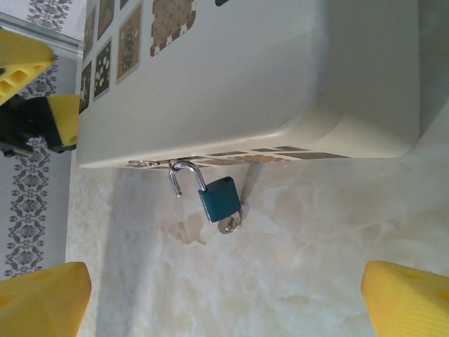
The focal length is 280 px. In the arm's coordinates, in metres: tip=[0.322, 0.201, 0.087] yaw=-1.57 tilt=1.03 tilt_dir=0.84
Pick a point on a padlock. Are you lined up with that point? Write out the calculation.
Padlock: at (219, 196)
Going straight down, the gripper lands at: (340, 254)
Error right in the image ≈ -0.069 m
Error up in the image ≈ 0.033 m
Image right, in the arm's axes = (cos(yaw), sin(yaw)) = (cos(-1.57), sin(-1.57)) = (0.001, -1.000)
Image up, in the arm's axes = (-sin(yaw), cos(yaw)) = (1.000, 0.001)
Move = error right * image right + error up * image up = -0.069 * (0.001, -1.000) + 0.033 * (1.000, 0.001) = (0.033, 0.069) m
Target = tip + move = (0.322, 0.201) + (0.033, 0.069) = (0.355, 0.270) m
Distance to move = sqrt(0.033^2 + 0.069^2) = 0.076 m
Lined up (within 0.02 m)? 0.076 >= 0.02, so no
